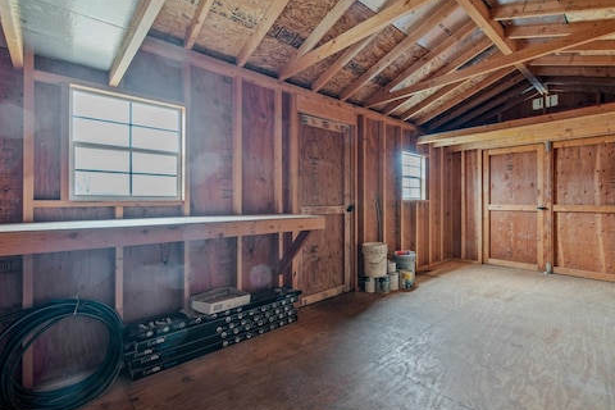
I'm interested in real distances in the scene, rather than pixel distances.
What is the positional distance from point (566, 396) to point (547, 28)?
3334 mm

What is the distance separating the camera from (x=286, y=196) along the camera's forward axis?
3.76m

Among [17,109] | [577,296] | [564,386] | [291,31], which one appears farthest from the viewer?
[577,296]

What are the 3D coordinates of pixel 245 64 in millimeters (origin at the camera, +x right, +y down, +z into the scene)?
(-638, -1534, 3376)

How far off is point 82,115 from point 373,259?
347cm

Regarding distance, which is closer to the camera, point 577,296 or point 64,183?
point 64,183

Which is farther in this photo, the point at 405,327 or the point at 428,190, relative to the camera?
the point at 428,190

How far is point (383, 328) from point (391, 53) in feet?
10.0

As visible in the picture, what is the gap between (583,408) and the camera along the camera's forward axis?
1720mm

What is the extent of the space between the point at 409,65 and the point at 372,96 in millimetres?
694

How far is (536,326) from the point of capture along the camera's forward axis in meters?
2.86

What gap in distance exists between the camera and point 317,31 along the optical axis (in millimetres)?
2904

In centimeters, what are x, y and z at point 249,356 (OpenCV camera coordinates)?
(-47, 130, 274)

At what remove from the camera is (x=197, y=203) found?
3143 mm

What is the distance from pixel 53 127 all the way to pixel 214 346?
7.11 ft

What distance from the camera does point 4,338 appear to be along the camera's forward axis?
7.72ft

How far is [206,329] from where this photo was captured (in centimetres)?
284

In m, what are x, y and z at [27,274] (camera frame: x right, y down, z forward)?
(-1.93, 0.48, 2.46)

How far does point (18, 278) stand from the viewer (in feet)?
8.13

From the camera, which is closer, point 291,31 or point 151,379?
point 151,379

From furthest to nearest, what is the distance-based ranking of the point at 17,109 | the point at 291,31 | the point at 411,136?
1. the point at 411,136
2. the point at 291,31
3. the point at 17,109

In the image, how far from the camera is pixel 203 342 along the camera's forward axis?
2.82 m

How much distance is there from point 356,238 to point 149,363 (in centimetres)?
280
